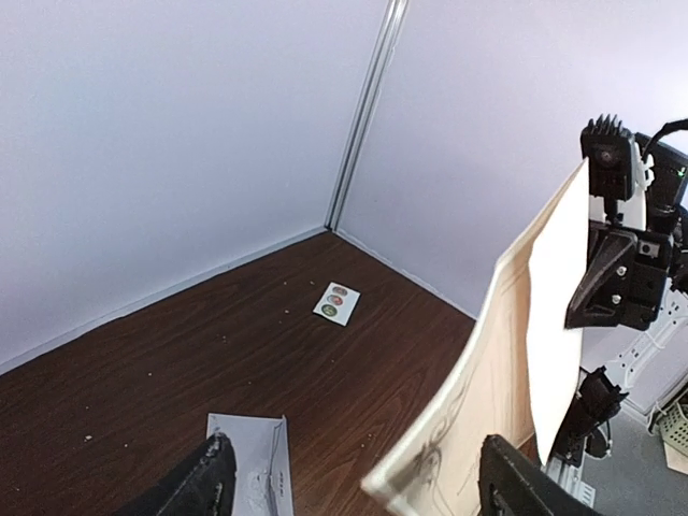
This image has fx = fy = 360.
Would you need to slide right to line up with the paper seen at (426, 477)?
yes
